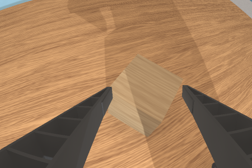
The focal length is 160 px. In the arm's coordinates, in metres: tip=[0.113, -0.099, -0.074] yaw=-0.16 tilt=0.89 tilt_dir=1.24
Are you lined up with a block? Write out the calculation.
Block: at (143, 94)
Going straight down, the gripper lands at: (142, 103)
Offset right in the image: about 0.001 m
Offset up in the image: about 0.010 m
Image right, in the arm's axes = (cos(yaw), sin(yaw)) = (cos(-0.16), sin(-0.16)) = (0.987, -0.159)
Image up, in the arm's axes = (-sin(yaw), cos(yaw)) = (0.159, 0.987)
Move = offset right * image right + offset up * image up = 0.001 * (0.987, -0.159) + 0.010 * (0.159, 0.987) = (0.003, 0.010) m
Target = tip + move = (0.113, -0.099) + (0.003, 0.010) = (0.116, -0.089) m
Length of the move = sqrt(0.003^2 + 0.010^2) = 0.010 m
Lined up (within 0.02 m)? 0.010 < 0.02, so yes
